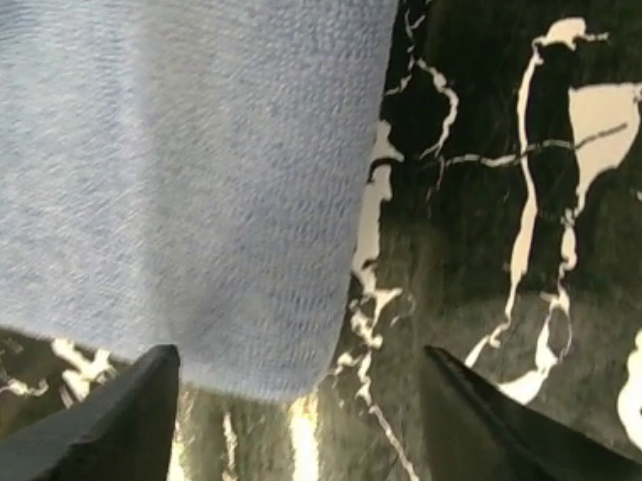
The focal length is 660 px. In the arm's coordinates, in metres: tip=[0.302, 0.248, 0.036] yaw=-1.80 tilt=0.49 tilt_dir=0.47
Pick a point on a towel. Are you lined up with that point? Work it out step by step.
Towel: pixel (71, 97)
Going straight down, the gripper lands at: (302, 354)
Gap right in the picture ≈ -0.050 m
Gap up in the picture ≈ 0.056 m
Picture right, in the arm's axes = (cos(yaw), sin(yaw)) = (cos(-1.80), sin(-1.80)) = (-0.227, -0.974)
Picture up, in the arm's axes = (-sin(yaw), cos(yaw)) = (0.974, -0.227)
Move = gap right · picture right + gap up · picture up = -0.050 · (-0.227, -0.974) + 0.056 · (0.974, -0.227) = (0.066, 0.036) m
Target = tip + move = (0.302, 0.248) + (0.066, 0.036) = (0.368, 0.284) m
Distance to move = √(0.066² + 0.036²) = 0.075 m
Lined up (within 0.02 m)? 0.075 ≥ 0.02, so no
